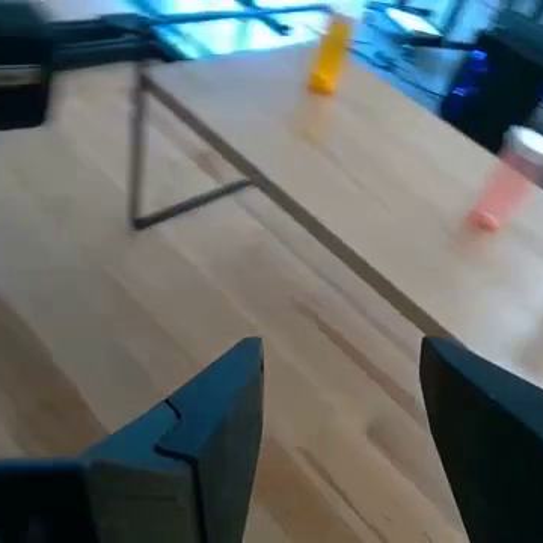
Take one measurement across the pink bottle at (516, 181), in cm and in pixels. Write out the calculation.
Real size ≈ 6.4 cm
Edges: (492, 230), (540, 134)
Size in the image = √((540 - 492)² + (230 - 134)²) = 107 px
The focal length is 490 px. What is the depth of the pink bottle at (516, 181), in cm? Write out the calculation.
Depth = focal length × real size / size in the image = 490 × 6.4 / 107 = 29.3 cm
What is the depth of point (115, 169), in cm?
47.8
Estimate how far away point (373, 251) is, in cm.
27.1
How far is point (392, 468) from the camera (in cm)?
34.7
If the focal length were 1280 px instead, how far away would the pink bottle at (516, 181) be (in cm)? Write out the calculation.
Depth = focal length × real size / size in the image = 1280 × 6.4 / 107 = 76.6 cm
